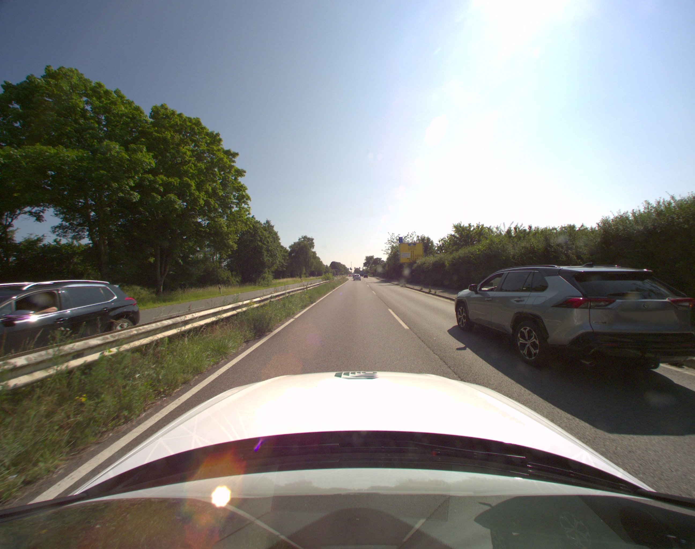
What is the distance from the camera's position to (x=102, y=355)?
3366mm

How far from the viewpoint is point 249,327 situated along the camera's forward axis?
662 cm

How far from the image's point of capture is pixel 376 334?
6.63 metres

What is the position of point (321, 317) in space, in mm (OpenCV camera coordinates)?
(-1074, 1562, 9165)

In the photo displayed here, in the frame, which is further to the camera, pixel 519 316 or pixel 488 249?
pixel 488 249

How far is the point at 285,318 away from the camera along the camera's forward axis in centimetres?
887

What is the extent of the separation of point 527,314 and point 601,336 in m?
1.28

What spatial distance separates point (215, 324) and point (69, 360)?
134 inches

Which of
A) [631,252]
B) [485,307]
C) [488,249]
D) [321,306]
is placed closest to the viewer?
[485,307]

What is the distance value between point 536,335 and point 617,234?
23.4 ft

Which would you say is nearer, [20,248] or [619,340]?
[619,340]

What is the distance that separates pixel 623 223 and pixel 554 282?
718 cm

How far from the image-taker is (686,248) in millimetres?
6429

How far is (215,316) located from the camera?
6.17 m

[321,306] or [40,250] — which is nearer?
[321,306]

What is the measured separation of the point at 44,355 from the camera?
9.87 feet

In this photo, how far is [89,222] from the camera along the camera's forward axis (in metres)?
20.3

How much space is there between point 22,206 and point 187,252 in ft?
31.9

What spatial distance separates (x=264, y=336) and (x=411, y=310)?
616cm

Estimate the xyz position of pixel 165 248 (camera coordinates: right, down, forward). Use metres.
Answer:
(-16.58, -2.17, 23.03)

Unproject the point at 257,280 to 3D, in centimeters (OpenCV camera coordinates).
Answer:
(-1626, 124, 4435)

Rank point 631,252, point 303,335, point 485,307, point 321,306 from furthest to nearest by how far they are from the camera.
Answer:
1. point 321,306
2. point 631,252
3. point 303,335
4. point 485,307

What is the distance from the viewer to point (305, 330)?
713cm
